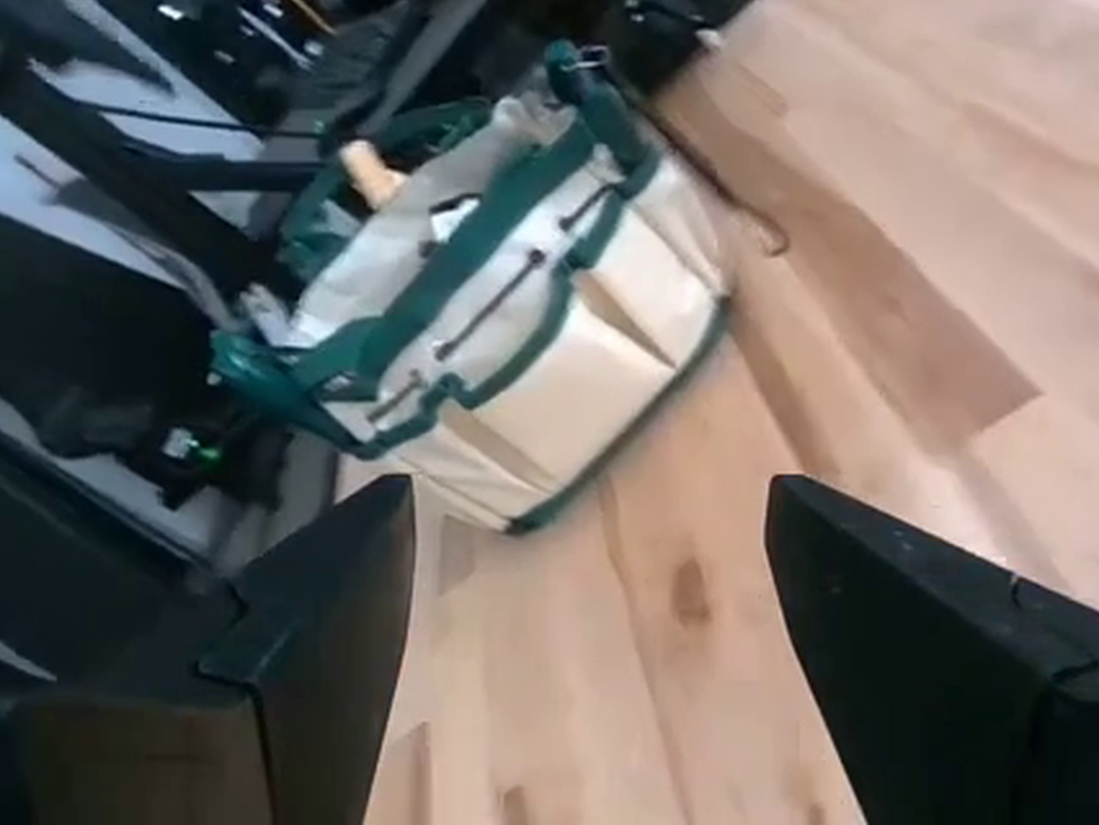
| width of the bag near (506, 318) (metres) | 0.198 |
| camera-nearest of the bag near (506, 318) and the light wooden tool handle | bag |
